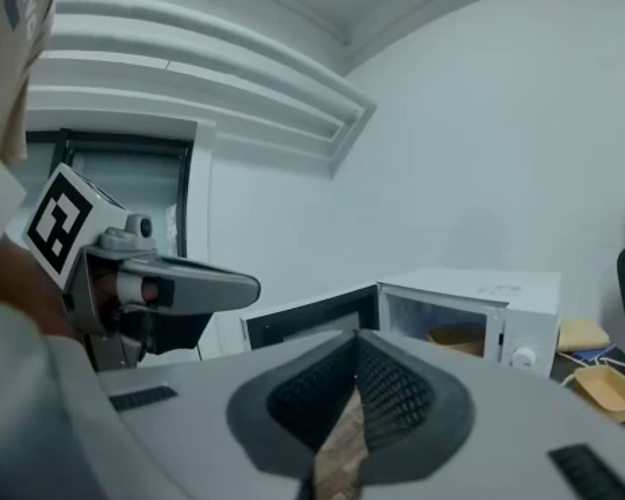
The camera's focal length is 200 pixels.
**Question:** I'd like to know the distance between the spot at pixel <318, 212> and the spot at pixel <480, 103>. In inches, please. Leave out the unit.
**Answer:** 49.1

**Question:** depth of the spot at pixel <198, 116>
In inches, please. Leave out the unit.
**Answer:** 41.0

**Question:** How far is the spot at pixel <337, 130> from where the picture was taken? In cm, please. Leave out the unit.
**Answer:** 148.3

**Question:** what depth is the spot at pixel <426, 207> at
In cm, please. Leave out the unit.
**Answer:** 95.0

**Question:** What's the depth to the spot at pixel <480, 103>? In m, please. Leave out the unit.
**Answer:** 0.613

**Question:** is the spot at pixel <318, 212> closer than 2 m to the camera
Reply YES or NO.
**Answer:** YES

